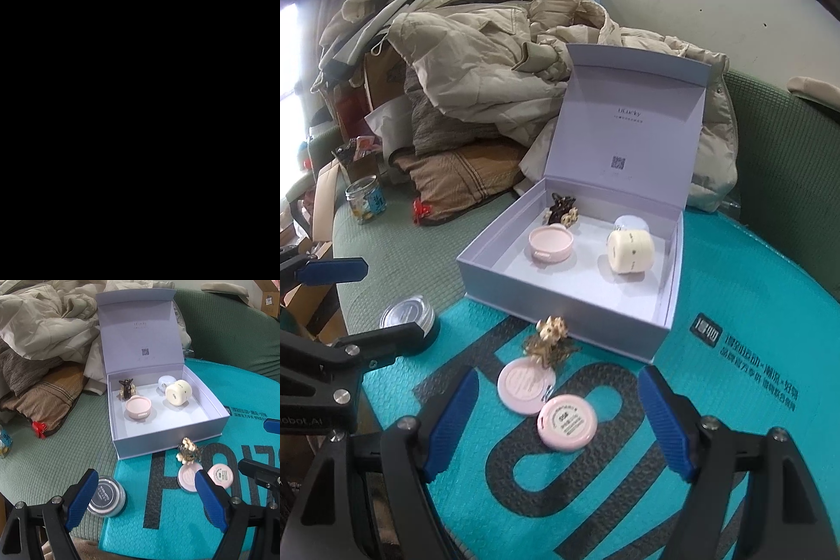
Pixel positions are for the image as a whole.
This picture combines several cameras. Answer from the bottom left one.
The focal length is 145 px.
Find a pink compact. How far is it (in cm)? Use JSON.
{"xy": [138, 407], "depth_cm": 31.2}
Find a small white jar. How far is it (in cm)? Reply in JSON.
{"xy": [164, 381], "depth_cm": 34.8}
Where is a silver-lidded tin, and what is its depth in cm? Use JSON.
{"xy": [107, 496], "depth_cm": 18.9}
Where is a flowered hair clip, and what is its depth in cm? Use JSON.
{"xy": [187, 454], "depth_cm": 22.1}
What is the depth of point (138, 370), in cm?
36.1
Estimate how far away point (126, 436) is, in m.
0.288
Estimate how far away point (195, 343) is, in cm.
50.8
